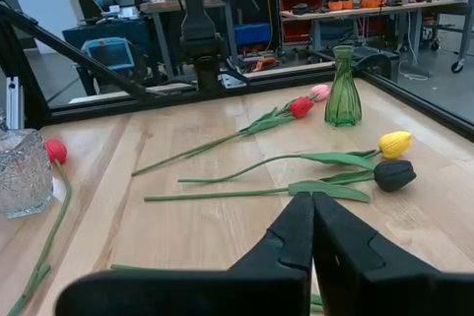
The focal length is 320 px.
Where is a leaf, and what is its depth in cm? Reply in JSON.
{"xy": [351, 192], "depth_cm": 37.4}
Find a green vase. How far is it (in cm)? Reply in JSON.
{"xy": [344, 113], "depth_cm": 53.8}
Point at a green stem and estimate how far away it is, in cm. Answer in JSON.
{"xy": [41, 268], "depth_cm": 31.3}
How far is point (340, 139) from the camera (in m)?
0.50
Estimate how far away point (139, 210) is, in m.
0.39
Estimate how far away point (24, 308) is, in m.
0.27
